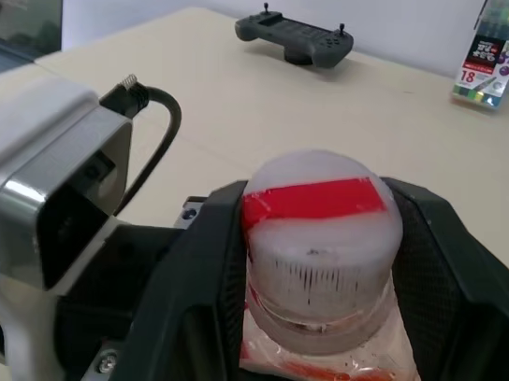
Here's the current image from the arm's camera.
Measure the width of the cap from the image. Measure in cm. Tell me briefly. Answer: Around 3.0 cm across.
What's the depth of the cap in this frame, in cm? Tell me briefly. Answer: It's about 7.7 cm away.
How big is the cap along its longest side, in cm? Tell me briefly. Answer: Best guess, 4.9 cm.
